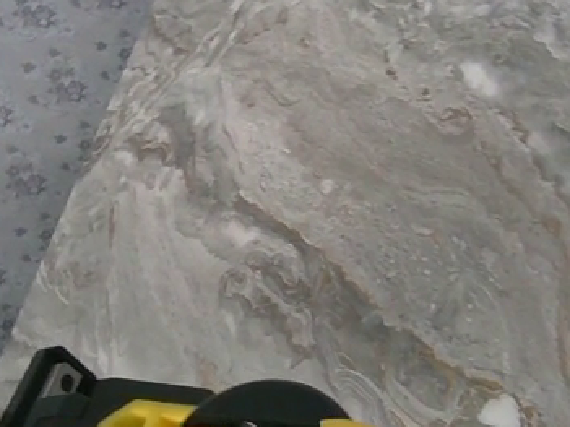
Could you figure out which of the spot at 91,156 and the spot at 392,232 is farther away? The spot at 91,156
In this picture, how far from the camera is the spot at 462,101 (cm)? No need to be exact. 36 cm
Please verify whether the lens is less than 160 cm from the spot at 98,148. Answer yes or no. Yes
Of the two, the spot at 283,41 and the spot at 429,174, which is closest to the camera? The spot at 429,174
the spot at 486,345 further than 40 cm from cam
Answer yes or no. No
